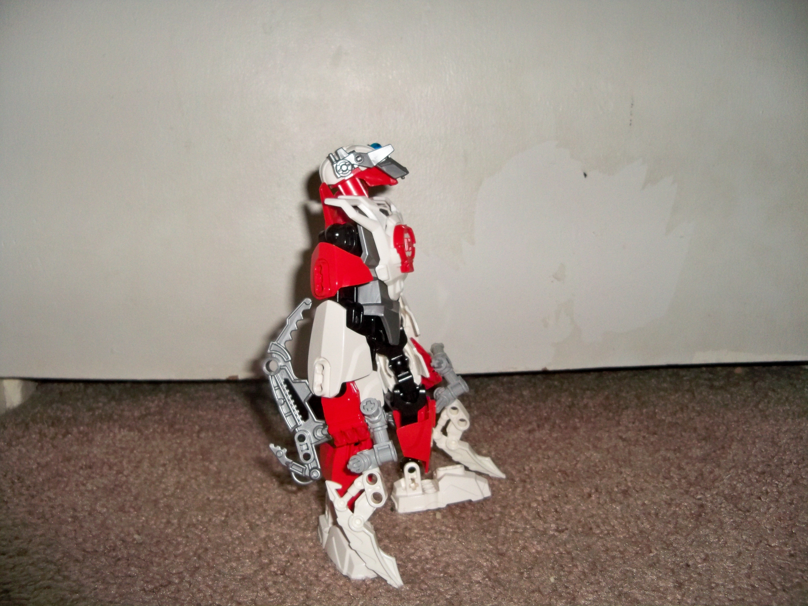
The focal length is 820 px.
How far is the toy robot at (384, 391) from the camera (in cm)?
38.6
